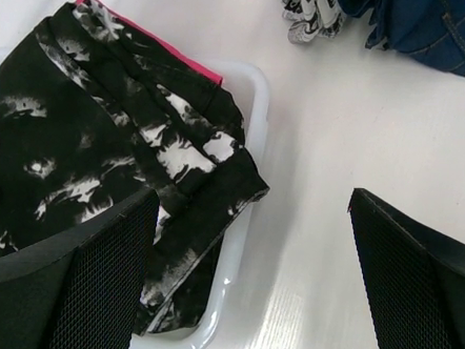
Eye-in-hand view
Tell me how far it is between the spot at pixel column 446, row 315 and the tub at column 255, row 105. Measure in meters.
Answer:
That's roughly 0.304 meters.
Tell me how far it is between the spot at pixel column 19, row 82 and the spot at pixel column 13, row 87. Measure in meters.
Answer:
That's roughly 0.008 meters.
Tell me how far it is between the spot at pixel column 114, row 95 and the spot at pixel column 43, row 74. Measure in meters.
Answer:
That's roughly 0.062 meters.
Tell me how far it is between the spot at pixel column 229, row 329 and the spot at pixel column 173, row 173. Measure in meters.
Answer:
That's roughly 0.176 meters.
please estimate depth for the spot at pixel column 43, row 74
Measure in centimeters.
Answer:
I'd say 37.0 centimeters.
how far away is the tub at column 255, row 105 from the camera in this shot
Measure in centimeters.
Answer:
Estimated at 36.6 centimeters.
